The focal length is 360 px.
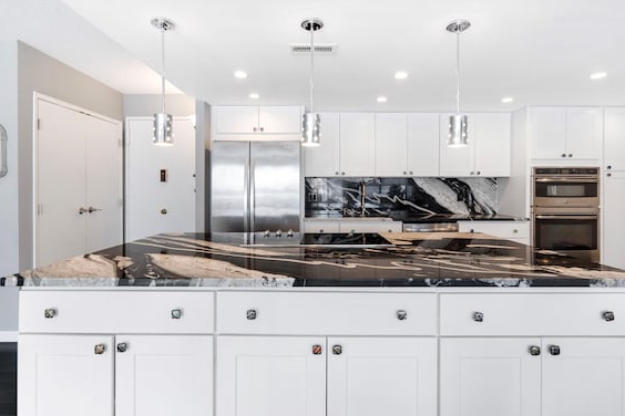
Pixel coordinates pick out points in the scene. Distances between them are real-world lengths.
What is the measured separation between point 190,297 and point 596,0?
2404mm

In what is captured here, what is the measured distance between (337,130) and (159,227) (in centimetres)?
267

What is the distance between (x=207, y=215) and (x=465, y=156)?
320 cm

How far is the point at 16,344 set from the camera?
314cm

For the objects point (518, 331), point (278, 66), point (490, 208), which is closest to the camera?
point (518, 331)

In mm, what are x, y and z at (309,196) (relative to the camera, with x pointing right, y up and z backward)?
(-34, 158, -4896)

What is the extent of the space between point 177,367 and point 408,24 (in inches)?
83.7

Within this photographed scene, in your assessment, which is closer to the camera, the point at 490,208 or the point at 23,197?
the point at 23,197

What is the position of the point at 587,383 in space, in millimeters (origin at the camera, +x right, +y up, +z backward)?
(1062, -676, -1389)

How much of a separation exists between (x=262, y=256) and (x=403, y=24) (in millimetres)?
1563

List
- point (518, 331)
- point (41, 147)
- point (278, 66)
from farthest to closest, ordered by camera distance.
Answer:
point (41, 147)
point (278, 66)
point (518, 331)

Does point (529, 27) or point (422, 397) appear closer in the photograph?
point (422, 397)

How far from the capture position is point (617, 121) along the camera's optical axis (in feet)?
13.2

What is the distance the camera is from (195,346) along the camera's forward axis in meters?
1.45

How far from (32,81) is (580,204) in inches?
224

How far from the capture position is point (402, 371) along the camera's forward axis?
1.42m

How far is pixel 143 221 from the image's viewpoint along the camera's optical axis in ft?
15.9

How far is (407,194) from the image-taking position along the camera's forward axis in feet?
16.0

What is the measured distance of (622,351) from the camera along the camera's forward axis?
1.38 meters

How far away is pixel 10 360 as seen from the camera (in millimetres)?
2823

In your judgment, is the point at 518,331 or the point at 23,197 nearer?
the point at 518,331

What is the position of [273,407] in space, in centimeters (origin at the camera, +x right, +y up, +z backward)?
(-15, -78, -144)

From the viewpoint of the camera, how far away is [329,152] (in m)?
4.50
